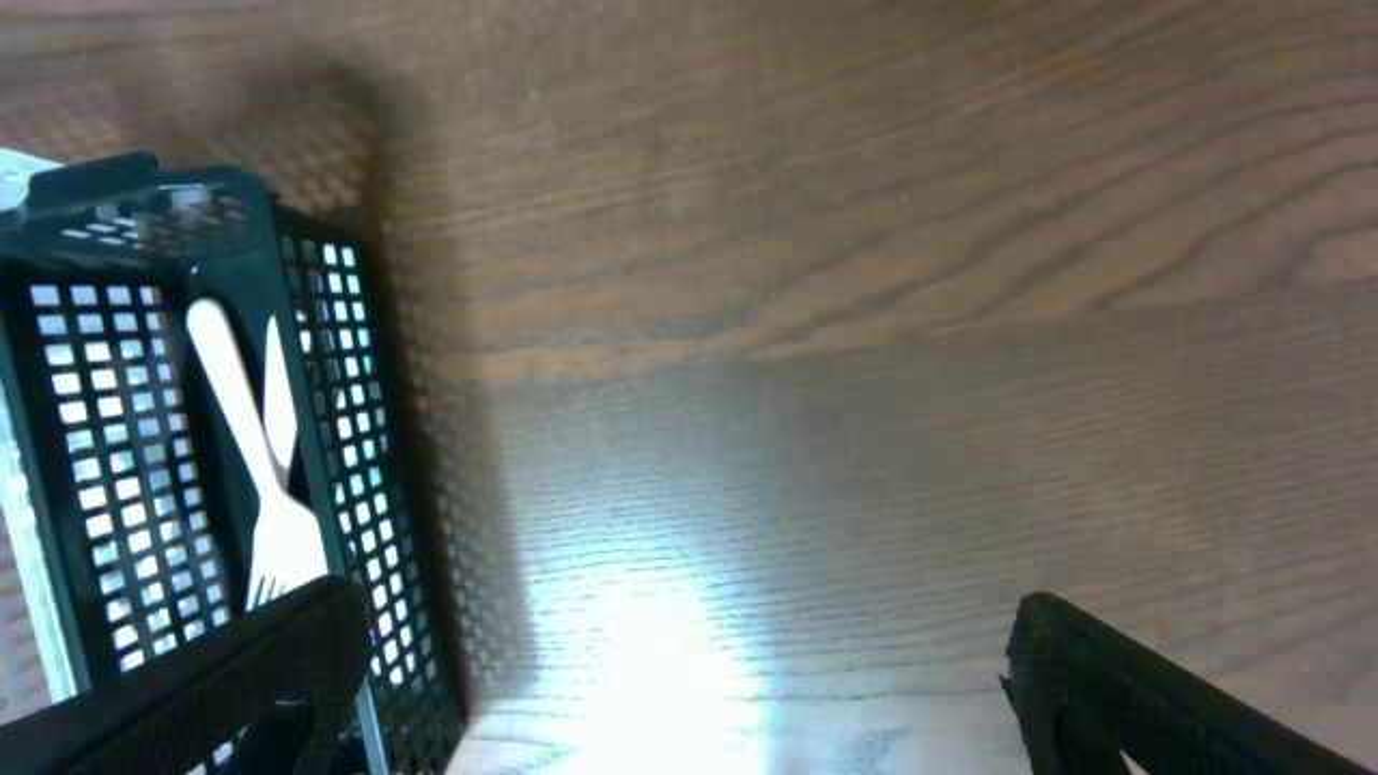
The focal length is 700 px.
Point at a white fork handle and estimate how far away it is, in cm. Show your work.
Pixel: (207, 323)
Opposite edges: (199, 300), (269, 494)
Apparent span = sqrt((269 - 199)^2 + (494 - 300)^2) = 206 px
Physical span ≈ 10.1 cm
Distance from the camera = focal length * physical span / apparent span = 700 * 10.1 / 206 = 34.3 cm
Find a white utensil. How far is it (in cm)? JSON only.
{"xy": [289, 550], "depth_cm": 33.6}
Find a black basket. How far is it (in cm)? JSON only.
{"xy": [132, 237], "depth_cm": 29.2}
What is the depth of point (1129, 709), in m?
0.07
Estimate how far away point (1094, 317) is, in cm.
29.4
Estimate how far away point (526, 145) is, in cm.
32.0
